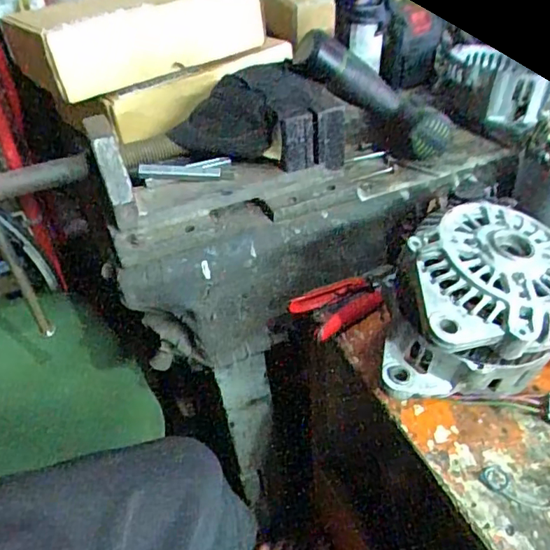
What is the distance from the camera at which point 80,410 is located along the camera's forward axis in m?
0.734

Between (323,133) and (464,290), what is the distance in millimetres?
247

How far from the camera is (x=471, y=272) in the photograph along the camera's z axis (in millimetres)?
394

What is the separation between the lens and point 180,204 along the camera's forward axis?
21.12 inches

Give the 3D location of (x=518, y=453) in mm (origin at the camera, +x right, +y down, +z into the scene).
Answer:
(191, 140, 426)

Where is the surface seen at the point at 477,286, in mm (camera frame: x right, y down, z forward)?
(143, 8, 382)

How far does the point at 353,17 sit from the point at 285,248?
325 mm

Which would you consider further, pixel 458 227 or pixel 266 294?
pixel 266 294

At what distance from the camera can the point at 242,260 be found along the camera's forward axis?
54.0cm

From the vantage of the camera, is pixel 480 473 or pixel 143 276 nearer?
pixel 480 473

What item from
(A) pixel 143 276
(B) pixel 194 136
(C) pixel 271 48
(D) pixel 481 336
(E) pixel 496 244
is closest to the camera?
(D) pixel 481 336

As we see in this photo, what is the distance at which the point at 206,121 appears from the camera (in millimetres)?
571

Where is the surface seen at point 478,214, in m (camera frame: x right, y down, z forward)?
(0.167, -0.049, 0.444)

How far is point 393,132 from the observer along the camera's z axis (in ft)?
2.085

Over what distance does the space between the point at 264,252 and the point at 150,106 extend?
0.807 ft

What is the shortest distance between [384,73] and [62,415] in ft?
2.172

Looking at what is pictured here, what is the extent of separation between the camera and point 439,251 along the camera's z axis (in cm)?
40.1

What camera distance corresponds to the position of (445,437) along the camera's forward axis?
1.443ft

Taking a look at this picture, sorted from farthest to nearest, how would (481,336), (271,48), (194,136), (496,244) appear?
(271,48), (194,136), (496,244), (481,336)

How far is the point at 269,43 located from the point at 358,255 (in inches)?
12.54

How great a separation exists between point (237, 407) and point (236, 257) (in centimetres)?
22.7

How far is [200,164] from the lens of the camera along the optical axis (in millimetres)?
559

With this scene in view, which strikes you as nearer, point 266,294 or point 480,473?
point 480,473
